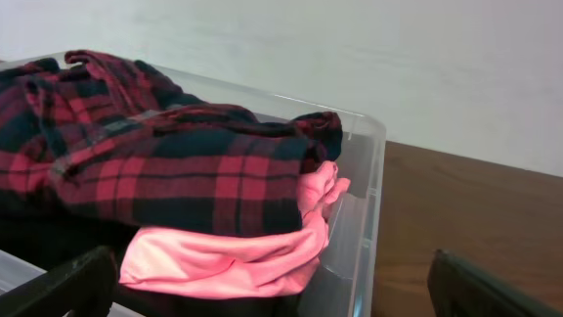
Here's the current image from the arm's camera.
distance from camera to pixel 542,108? Measure in cm. 52.9 centimeters or so.
distance from camera to the pink garment near 236,256? Measure in cm. Roughly 18.0 centimeters from the viewpoint.
The white wall near 354,41 vs pixel 302,134, which is nearer the lens? Pixel 302,134 is closer.
Compare the depth of pixel 388,131 and pixel 62,246. Which is farther? Pixel 388,131 sits farther back.
